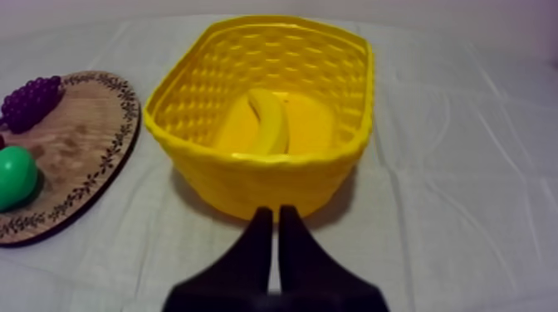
1. Using depth, how far is the basket at pixel <248, 178> from the board at pixel <91, 141>?
Options: 6.6 inches | 2.9 inches | 9.9 inches | 4.4 inches
9.9 inches
2. Using depth, how far is the spot at pixel <12, 100> from the banana at pixel <266, 120>?
Options: 14.8 inches | 9.8 inches
14.8 inches
3. Using depth, how far is the spot at pixel <459, 221> from the spot at pixel <148, 225>?
Options: 7.2 inches | 12.2 inches
12.2 inches
4. Using depth, how far is the spot at pixel <133, 72> from the spot at pixel <101, 153>?
Options: 6.9 inches | 3.4 inches | 1.7 inches
6.9 inches
5. Using depth, how far is the spot at pixel <70, 134> from the spot at pixel <432, 51>?
Options: 23.4 inches | 46.1 inches
23.4 inches
6. Guess how far the board at pixel <91, 141> is from the lens.
Options: 13.5 inches | 3.2 inches | 6.6 inches | 27.6 inches
13.5 inches
7. Tell me whether the spot at pixel <12, 100> is closer to the camera than the basket at pixel <248, 178>.
Options: Yes | No
No
8. Determine whether the spot at pixel <432, 51> is positioned at a distance of less than 30 inches from the camera.
Options: No | Yes
Yes
